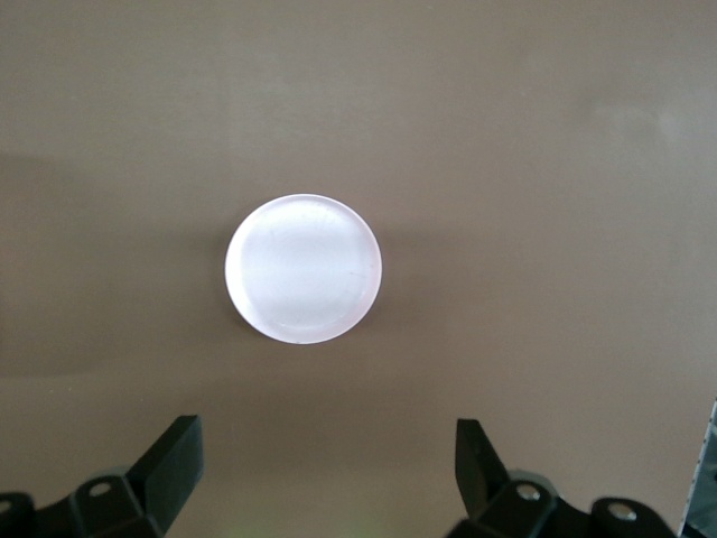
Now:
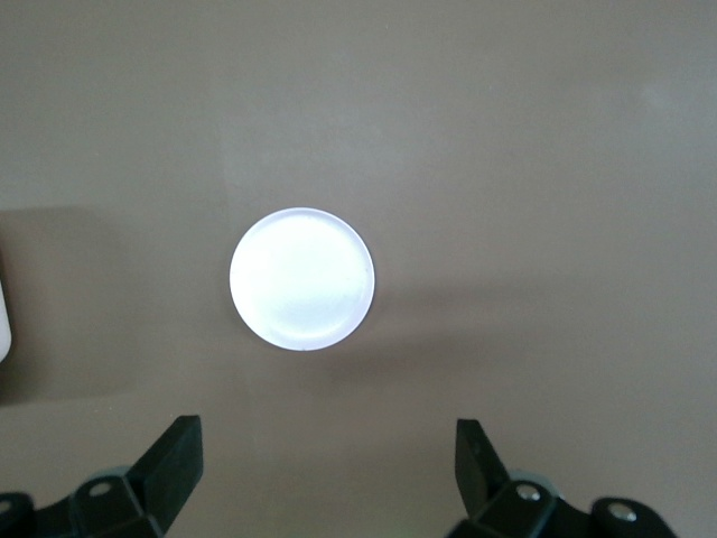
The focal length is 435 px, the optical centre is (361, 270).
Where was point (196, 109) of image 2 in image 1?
[204, 63]
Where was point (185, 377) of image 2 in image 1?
[162, 360]
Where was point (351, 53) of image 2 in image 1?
[388, 29]
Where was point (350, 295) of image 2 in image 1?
[351, 290]
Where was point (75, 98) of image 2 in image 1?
[49, 22]
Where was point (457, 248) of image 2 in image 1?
[465, 253]
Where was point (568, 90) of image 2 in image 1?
[595, 108]
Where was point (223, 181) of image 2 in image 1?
[227, 151]
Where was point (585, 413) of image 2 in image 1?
[553, 417]
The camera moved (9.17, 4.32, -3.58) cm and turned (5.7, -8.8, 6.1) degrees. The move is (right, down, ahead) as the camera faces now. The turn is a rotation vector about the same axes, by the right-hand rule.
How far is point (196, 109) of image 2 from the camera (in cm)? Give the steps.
Match in image 1: (204, 63)
Lens distortion: small
With the camera's turn undone = (204, 63) rotated by (-5.7, 8.8, -6.1) degrees = (264, 134)
Disparity in x = 264 - 196 = 68 px
Pixels from centre = 264 - 361 = -97 px
Depth = (focal length * move right - pixels from centre * move ahead) / disparity = (435 * 9.17 - (-97) * (-3.58)) / 68 = (3988.95 - 347.26) / 68 = 3641.69 / 68 = 53.6 cm
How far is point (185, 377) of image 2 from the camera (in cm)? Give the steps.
Match in image 1: (162, 360)
Lens distortion: small
With the camera's turn undone = (162, 360) rotated by (-5.7, 8.8, -6.1) degrees = (246, 417)
Disparity in x = 246 - 185 = 61 px
Pixels from centre = 246 - 361 = -115 px
Depth = (focal length * move right - pixels from centre * move ahead) / disparity = (435 * 9.17 - (-115) * (-3.58)) / 61 = (3988.95 - 411.7) / 61 = 3577.25 / 61 = 58.6 cm
